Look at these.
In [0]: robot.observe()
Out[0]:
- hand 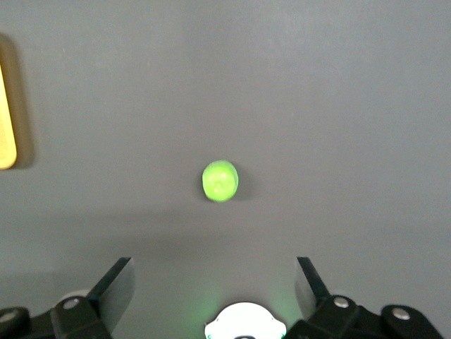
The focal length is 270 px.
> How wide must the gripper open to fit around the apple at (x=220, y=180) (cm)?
approximately 7.0 cm
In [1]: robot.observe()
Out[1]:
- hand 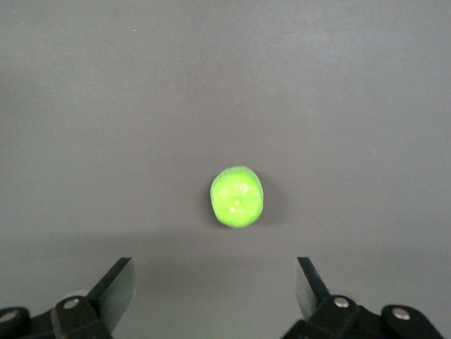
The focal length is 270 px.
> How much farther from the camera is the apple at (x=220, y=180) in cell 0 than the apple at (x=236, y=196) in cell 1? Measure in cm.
17.7 cm
